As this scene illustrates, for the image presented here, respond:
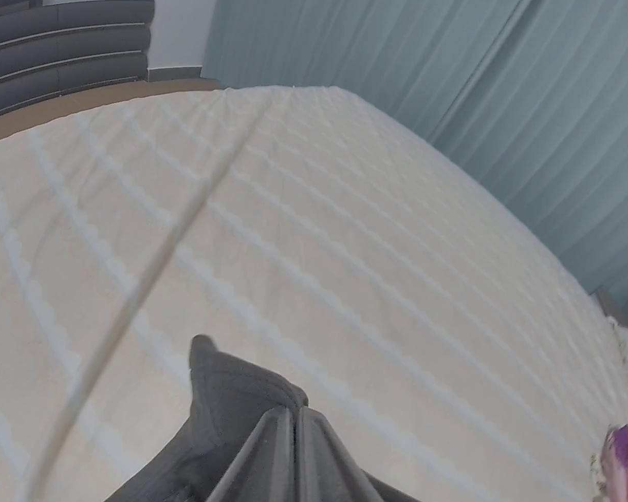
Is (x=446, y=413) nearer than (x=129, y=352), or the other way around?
(x=129, y=352)

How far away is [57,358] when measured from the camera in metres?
0.138

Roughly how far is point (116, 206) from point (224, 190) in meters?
0.135

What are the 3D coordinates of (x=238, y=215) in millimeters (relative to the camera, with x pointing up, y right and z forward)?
(44, -91, 315)

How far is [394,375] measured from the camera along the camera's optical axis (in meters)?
0.252

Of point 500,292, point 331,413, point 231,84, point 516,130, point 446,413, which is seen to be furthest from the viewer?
point 231,84

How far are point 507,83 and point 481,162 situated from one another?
394mm

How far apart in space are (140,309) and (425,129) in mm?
1439

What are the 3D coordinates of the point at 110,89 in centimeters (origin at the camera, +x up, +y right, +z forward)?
(106.7, -126.3, 128.5)

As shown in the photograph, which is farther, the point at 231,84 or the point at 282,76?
the point at 231,84

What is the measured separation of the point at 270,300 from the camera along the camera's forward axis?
0.253 m

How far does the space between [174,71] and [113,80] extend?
0.460m

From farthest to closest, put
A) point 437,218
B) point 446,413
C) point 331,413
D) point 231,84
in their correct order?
point 231,84 → point 437,218 → point 446,413 → point 331,413

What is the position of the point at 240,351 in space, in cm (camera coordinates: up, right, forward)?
(-8.4, -6.2, 20.8)

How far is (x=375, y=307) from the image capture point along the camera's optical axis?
30.4 centimetres

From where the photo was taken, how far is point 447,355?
0.299 metres

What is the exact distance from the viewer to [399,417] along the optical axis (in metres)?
0.222

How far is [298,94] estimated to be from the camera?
75.1 cm

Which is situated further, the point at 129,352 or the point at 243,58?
the point at 243,58

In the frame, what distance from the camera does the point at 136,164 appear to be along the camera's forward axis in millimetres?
309

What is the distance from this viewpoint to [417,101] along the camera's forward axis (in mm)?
1214

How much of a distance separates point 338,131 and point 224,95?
0.937 feet

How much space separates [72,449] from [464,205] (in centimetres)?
86.4
